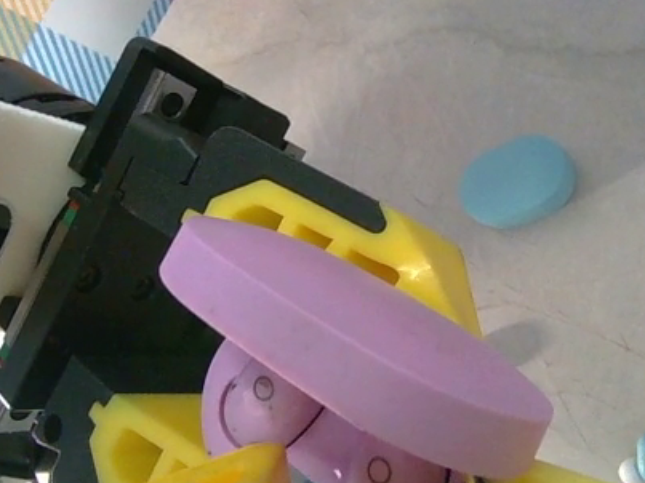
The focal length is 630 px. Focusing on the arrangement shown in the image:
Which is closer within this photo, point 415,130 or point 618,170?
point 618,170

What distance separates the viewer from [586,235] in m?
0.309

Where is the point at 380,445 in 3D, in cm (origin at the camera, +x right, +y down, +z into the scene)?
(0.9, 3.1, 9.5)

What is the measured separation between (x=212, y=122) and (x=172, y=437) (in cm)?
7.4

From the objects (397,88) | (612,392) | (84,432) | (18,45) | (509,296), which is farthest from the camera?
(18,45)

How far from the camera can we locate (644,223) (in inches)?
11.51

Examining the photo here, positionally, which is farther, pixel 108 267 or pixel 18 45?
pixel 18 45

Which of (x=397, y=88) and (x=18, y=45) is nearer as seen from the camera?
(x=397, y=88)

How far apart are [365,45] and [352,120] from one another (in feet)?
0.184

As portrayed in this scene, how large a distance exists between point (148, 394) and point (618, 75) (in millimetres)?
289

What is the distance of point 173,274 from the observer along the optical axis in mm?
83

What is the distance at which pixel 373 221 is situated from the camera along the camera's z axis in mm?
116

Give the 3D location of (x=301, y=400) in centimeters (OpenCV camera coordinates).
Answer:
(-0.3, 2.6, 10.4)

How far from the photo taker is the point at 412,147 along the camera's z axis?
0.394m

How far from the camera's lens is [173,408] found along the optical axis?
5.28 inches

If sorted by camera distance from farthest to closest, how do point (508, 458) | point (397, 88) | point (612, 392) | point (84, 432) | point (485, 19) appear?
point (397, 88), point (485, 19), point (612, 392), point (84, 432), point (508, 458)

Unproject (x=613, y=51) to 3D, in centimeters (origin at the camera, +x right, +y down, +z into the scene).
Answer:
(15.4, -10.1, 32.1)

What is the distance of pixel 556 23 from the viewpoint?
13.66 inches

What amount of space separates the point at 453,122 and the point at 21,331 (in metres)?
0.293

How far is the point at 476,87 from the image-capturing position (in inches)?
14.68

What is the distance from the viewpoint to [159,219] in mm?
128

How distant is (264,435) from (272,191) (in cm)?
4.5

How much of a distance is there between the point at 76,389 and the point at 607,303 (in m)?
0.249
